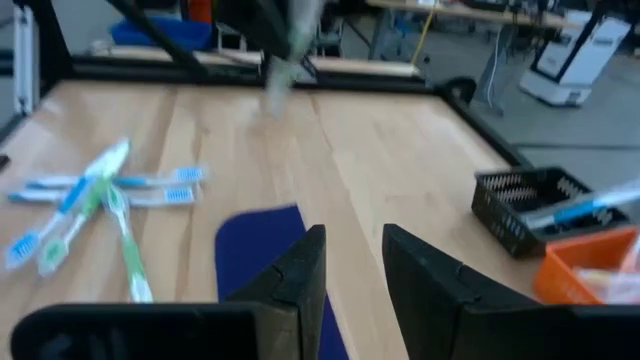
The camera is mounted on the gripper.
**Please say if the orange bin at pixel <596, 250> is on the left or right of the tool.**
Right.

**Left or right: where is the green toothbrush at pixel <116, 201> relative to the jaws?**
Left.

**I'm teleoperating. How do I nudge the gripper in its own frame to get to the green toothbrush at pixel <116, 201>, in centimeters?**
23.4 cm to the left, 8.7 cm down, 22.4 cm forward.

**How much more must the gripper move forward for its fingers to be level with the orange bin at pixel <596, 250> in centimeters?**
20.2 cm.

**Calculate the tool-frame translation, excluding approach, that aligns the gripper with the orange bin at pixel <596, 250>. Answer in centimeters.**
28.5 cm to the right, 13.5 cm down.

